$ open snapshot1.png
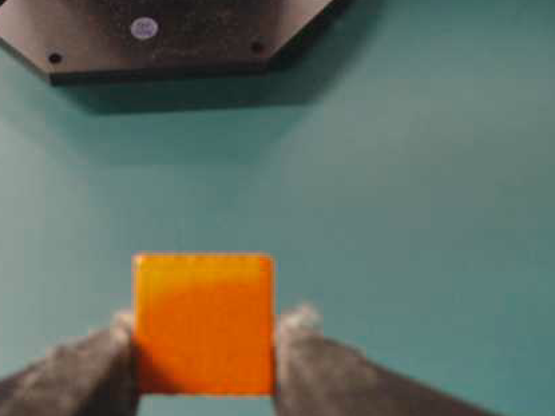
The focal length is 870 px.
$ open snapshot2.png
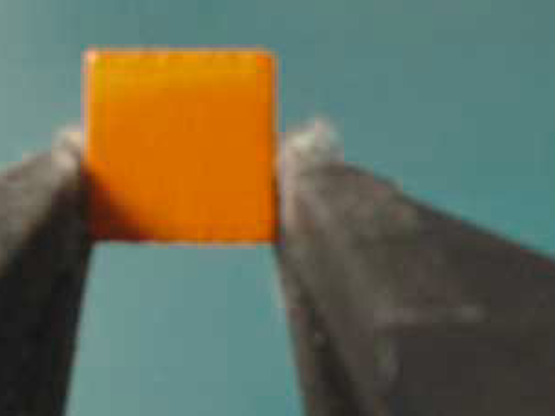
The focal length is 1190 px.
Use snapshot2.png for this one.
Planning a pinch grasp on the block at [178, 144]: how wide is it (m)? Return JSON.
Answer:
{"result_m": 0.023}
